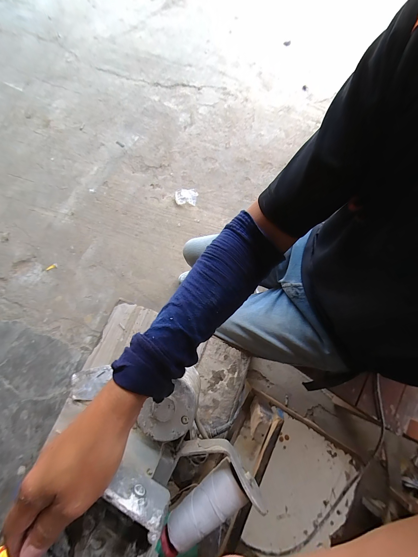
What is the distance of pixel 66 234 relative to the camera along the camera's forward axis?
42.73 inches

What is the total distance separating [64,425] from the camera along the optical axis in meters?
0.462

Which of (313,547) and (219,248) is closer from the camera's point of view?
(219,248)

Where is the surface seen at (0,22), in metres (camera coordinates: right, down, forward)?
(-1.417, -1.742, 1.468)

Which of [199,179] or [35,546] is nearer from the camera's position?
[35,546]

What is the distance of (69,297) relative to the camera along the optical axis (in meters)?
1.021

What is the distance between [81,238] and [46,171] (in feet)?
1.499

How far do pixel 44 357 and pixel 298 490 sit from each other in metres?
1.044

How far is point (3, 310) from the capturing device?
38.62 inches

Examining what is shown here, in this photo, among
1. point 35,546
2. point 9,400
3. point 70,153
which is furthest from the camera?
point 70,153

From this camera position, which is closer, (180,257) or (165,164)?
(180,257)

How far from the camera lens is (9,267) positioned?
1.045m

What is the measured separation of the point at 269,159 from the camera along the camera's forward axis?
122.1 centimetres

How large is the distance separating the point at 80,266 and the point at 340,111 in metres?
1.137

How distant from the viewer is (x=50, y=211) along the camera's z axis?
1.123 m

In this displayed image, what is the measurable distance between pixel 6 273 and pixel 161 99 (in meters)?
1.299

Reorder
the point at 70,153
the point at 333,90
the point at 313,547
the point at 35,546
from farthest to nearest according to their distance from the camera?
the point at 333,90
the point at 70,153
the point at 313,547
the point at 35,546

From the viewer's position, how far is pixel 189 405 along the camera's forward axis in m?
0.276

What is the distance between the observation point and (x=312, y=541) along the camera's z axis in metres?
0.540

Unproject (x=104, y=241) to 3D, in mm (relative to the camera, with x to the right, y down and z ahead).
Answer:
(-531, -188, 1095)

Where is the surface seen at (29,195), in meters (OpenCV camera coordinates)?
(-0.937, -0.433, 1.128)

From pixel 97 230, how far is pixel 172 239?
38.8cm

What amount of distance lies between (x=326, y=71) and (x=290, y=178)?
1.724 metres
